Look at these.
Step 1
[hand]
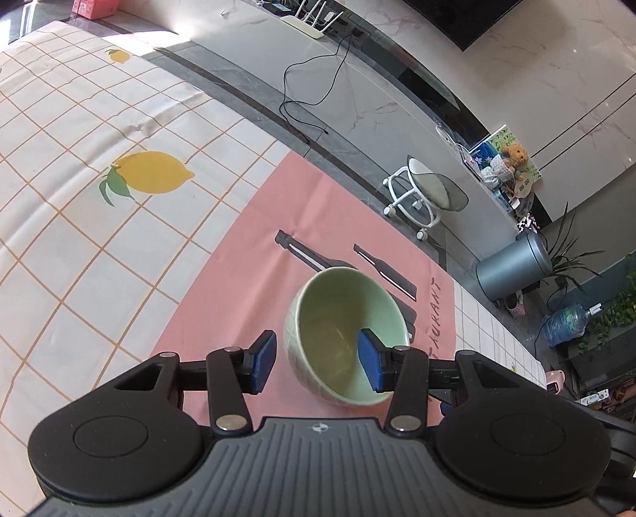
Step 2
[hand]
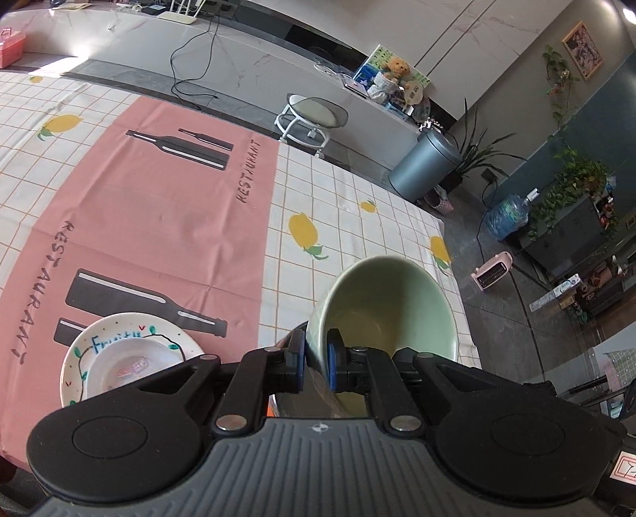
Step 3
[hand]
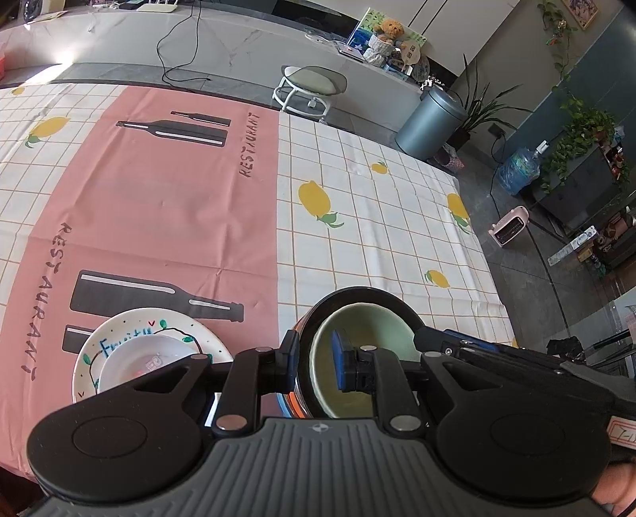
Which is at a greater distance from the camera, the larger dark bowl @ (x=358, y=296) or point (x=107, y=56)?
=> point (x=107, y=56)
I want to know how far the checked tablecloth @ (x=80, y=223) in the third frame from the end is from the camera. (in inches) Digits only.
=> 6.0
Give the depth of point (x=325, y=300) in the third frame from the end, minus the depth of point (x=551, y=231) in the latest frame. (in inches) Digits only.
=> -80.6
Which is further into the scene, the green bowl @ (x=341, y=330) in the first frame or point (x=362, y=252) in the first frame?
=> point (x=362, y=252) in the first frame
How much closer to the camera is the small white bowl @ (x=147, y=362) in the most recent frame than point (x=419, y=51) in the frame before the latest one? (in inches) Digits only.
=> 42.5
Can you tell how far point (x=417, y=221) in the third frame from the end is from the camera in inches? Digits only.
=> 43.9
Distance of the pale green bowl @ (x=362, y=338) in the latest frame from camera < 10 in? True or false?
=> true
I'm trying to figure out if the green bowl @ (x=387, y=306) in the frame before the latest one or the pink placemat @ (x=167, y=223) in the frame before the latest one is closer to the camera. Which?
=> green bowl
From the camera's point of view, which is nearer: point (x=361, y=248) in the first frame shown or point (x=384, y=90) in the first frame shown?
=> point (x=361, y=248) in the first frame shown
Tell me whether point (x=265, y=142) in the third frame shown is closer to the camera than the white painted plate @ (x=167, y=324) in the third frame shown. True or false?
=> false
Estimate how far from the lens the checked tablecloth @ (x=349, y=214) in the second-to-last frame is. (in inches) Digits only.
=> 19.3
